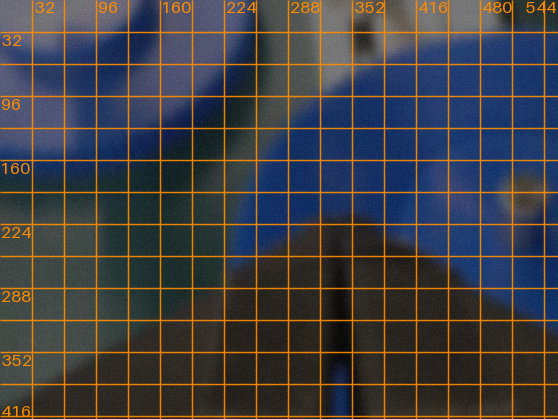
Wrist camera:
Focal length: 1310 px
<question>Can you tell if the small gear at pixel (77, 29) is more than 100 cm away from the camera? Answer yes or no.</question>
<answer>No.</answer>
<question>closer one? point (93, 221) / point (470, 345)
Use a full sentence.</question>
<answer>Between point (93, 221) and point (470, 345), the one more in the foreground is point (470, 345).</answer>
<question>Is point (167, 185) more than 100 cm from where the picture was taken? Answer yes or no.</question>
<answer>No.</answer>
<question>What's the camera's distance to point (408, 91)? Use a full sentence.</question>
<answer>From the viewpoint of this photo, point (408, 91) is 38.0 cm away.</answer>
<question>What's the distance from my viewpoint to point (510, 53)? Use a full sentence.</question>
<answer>The distance from the camera to point (510, 53) comes out to 38.4 cm.</answer>
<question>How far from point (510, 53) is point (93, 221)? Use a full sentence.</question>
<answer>The estimated distance from point (510, 53) to point (93, 221) is 14.6 cm.</answer>
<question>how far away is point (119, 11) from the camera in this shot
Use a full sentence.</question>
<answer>The z-distance from the camera to point (119, 11) is 43.5 cm.</answer>
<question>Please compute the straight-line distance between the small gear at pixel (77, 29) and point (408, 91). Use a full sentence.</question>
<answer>The real-world distance between the small gear at pixel (77, 29) and point (408, 91) is approximately 11.8 cm.</answer>
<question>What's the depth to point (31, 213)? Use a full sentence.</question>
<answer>The camera is separated from point (31, 213) by 43.3 cm.</answer>
